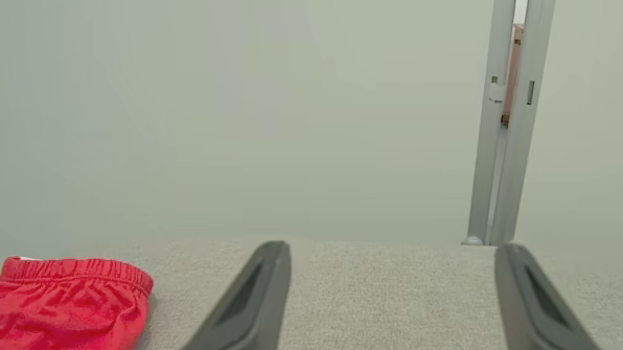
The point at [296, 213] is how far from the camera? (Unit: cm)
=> 85.7 cm
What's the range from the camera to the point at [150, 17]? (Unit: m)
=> 0.790 m
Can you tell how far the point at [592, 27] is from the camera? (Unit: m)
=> 0.706 m
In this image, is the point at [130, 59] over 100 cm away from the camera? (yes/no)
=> No
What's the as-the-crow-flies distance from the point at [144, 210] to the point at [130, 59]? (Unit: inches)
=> 9.5 in
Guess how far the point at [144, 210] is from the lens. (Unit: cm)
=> 88.6 cm
